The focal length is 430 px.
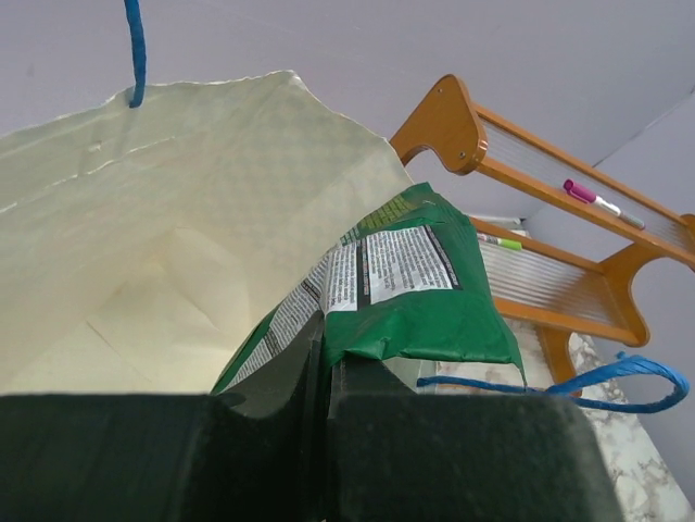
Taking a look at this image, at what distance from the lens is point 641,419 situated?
2.736 ft

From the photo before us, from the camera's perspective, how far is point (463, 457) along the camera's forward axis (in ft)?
0.100

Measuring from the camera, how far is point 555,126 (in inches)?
28.42

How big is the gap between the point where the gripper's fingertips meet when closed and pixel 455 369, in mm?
526

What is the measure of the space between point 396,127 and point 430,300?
20.35 inches

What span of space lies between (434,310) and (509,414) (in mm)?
80

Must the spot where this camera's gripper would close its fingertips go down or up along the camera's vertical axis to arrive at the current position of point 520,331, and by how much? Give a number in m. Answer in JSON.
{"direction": "down", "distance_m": 0.098}

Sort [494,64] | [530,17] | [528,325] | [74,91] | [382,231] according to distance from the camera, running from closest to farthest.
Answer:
[382,231], [74,91], [530,17], [494,64], [528,325]

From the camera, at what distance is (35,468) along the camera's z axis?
3.0cm

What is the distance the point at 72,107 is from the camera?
0.405 meters

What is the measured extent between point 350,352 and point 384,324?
1.1 centimetres

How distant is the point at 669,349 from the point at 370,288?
3.050ft

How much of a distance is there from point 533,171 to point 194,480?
0.442m

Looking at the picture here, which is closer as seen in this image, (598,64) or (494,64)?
(494,64)

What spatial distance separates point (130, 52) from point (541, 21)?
0.456 m

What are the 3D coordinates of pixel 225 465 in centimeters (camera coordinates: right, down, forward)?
(-1.1, 1.7, 3.7)

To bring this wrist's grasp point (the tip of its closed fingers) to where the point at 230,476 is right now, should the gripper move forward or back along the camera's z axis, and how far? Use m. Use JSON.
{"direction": "back", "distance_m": 0.110}

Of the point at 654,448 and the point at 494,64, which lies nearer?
the point at 494,64

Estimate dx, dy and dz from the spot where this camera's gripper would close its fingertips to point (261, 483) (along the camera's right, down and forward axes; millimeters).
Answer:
(-4, 7, -98)

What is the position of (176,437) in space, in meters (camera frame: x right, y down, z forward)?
(-0.013, 0.013, 0.031)

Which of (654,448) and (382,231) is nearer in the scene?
(382,231)

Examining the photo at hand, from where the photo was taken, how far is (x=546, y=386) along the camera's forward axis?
0.724m

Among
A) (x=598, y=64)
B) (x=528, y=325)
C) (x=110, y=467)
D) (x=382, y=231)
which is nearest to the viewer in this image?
(x=110, y=467)

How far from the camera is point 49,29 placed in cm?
34.2

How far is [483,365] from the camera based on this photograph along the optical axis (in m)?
0.666

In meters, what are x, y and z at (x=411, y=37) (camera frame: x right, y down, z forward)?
(0.065, -0.252, 0.465)

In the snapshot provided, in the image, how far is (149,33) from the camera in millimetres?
370
